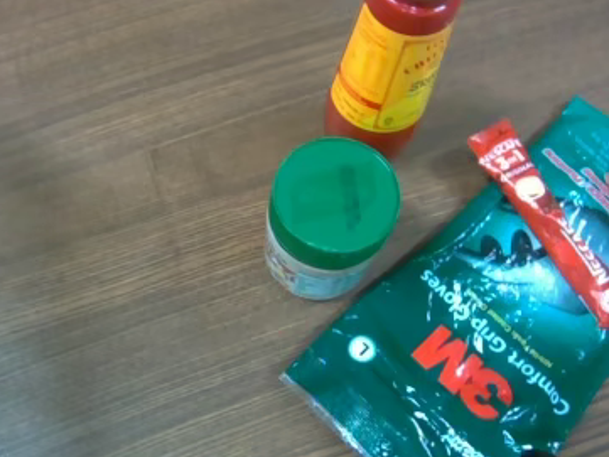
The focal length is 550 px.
If the photo were cut along a vertical line running between the green lid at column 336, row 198 and the green pouch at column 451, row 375, which piece would hold the green pouch, the left or right one? Return JSON.
Answer:
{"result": "right"}
Suppose the robot picks up the green pouch, then the green lid. Which way does its hand move between the picks, right or left? Return JSON.
Answer:
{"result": "left"}
